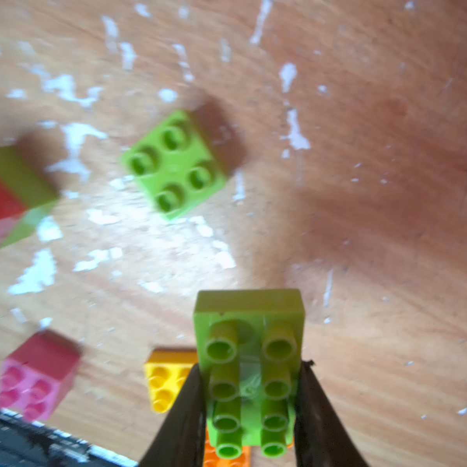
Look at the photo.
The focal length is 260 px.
> Set the gripper width for the long green lego brick: how wide is it? Answer in a sentence.
The long green lego brick has a width of 3.2 centimeters.
> Estimate the camera's range to the long green lego brick. Answer in a sentence.
The picture puts the long green lego brick at a depth of 8.3 centimeters.
> The long green lego brick, length end to end? Answer in a sentence.
The maximum extent of the long green lego brick is roughly 5.5 centimeters.
